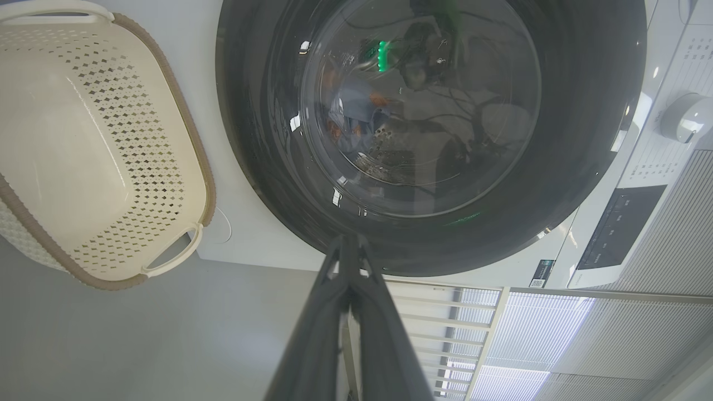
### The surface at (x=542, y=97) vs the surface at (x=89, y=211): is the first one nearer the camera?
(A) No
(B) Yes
B

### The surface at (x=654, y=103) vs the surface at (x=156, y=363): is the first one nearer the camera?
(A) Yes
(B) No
A

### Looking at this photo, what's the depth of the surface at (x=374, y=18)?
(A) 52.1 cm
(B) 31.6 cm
B

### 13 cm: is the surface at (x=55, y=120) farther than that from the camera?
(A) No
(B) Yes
B

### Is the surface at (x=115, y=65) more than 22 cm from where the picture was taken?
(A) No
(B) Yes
B

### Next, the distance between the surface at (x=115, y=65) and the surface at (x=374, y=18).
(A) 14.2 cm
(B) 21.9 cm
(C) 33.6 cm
C

